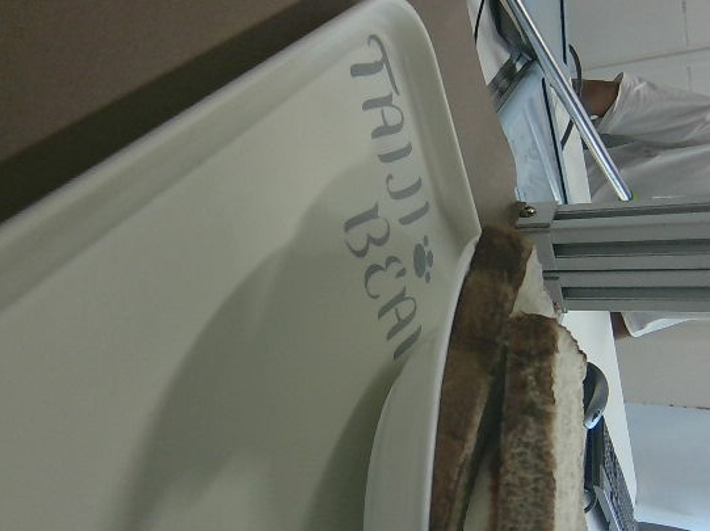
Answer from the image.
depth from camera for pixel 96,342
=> 0.130 m.
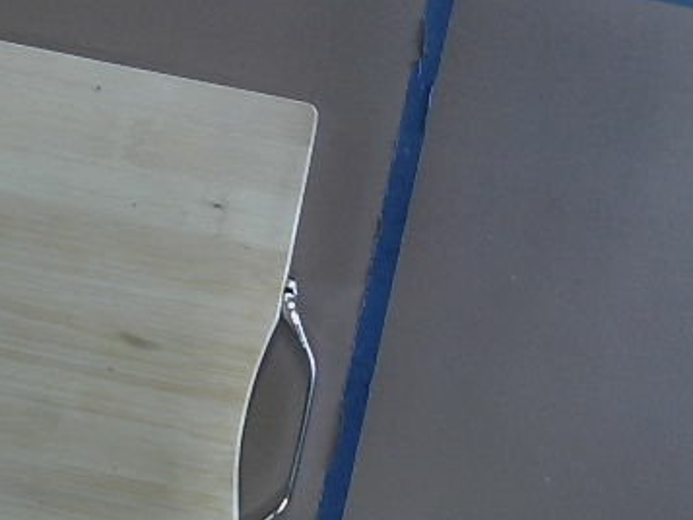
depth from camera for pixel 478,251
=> 0.352 m.
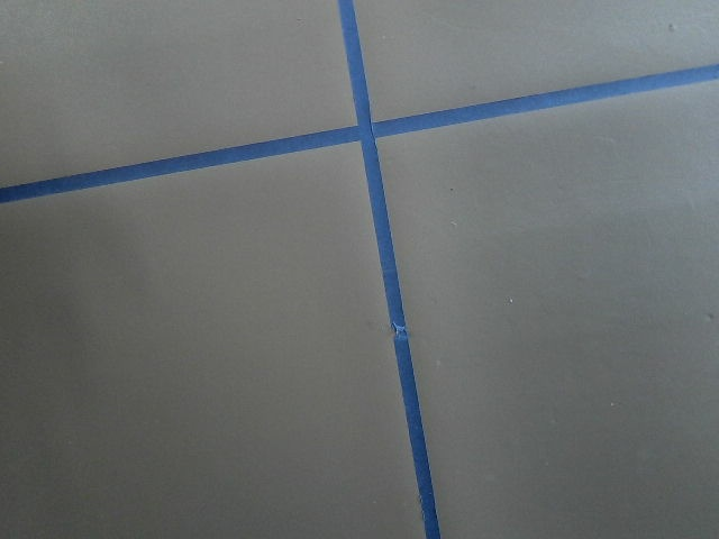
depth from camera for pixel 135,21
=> 0.337 m.
